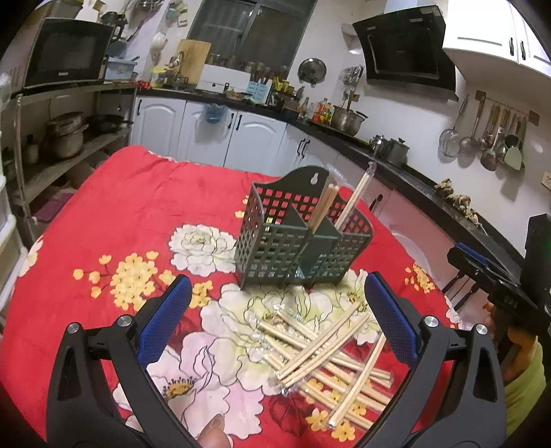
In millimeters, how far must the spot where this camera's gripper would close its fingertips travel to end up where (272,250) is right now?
127

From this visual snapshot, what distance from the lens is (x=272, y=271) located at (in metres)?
0.278

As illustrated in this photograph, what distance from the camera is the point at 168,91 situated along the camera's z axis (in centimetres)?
123.7

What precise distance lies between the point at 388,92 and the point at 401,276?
1.546m

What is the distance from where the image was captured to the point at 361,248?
1.004ft

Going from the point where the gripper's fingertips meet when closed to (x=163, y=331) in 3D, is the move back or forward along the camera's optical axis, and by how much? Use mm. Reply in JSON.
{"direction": "back", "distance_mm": 57}

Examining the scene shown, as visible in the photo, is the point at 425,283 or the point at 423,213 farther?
the point at 423,213

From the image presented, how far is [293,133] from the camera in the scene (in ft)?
4.882

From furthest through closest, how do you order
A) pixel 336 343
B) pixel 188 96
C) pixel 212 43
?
pixel 212 43 > pixel 188 96 > pixel 336 343

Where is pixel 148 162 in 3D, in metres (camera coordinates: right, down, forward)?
(-0.334, -0.150, 0.474)

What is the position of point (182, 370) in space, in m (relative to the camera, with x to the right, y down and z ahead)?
(-0.090, 0.146, 0.151)

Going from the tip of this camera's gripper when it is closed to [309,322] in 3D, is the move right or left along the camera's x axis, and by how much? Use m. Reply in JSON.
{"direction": "right", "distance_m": 0.045}

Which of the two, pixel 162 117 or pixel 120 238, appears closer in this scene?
pixel 120 238

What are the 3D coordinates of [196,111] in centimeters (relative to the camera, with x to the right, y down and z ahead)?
(-59.6, -81.5, 138.4)

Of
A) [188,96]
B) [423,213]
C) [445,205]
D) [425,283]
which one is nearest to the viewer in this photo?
[425,283]

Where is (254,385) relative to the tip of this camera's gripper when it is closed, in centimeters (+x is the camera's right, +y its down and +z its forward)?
(-2.1, 13.1, 3.3)

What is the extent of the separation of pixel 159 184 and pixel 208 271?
256 mm

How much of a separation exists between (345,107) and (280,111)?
25.01 inches

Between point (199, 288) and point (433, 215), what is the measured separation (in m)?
0.579

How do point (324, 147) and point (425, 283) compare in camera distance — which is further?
point (324, 147)

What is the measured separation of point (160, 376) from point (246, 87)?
2232 millimetres

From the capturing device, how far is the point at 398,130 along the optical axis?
1198 millimetres

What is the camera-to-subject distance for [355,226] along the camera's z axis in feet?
1.060

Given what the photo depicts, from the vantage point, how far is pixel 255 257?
0.258 m

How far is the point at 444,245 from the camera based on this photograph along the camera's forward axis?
430 millimetres

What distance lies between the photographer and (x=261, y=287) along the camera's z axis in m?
0.284

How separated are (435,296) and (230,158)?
5.434ft
